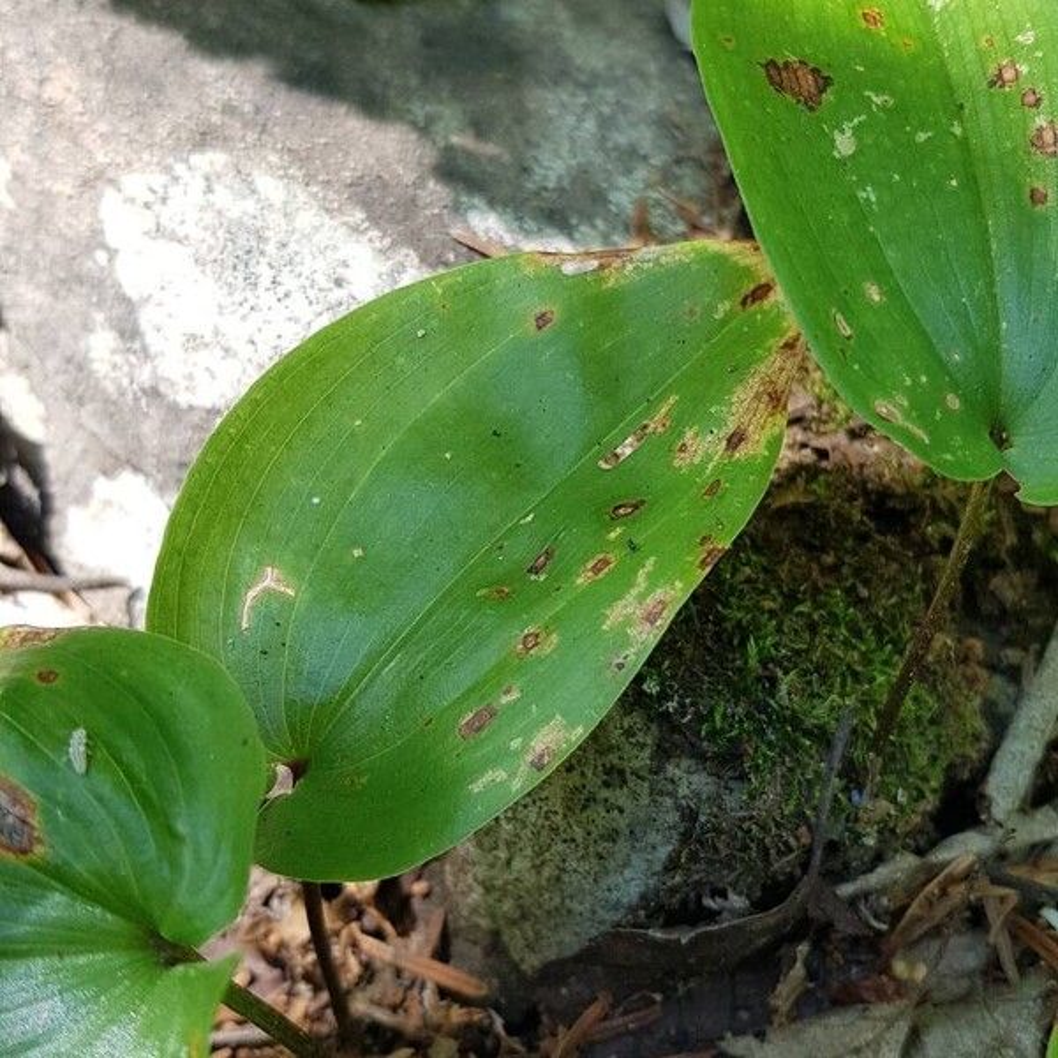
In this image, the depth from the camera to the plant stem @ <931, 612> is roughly 0.214m.
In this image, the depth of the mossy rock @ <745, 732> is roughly 0.228m.
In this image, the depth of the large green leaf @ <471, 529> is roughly 0.203m.
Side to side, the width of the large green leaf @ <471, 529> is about 0.055m.
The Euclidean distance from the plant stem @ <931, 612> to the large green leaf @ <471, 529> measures 0.059m.
